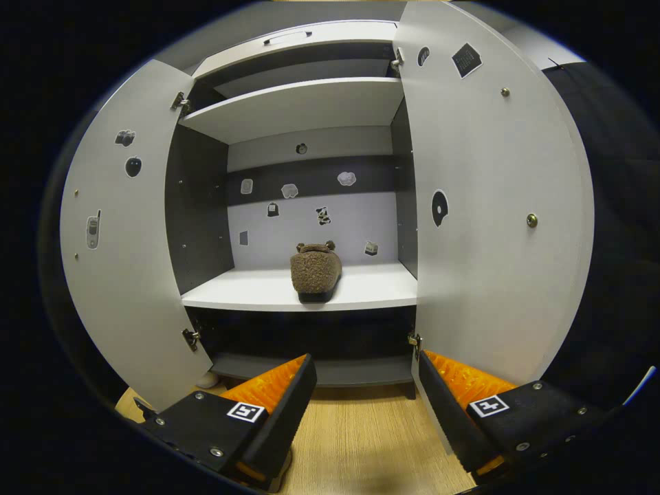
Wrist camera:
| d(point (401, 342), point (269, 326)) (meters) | 0.39 |
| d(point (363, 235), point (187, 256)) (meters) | 0.49 |
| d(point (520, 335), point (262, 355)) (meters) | 0.53 |
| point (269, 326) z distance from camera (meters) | 0.61 |
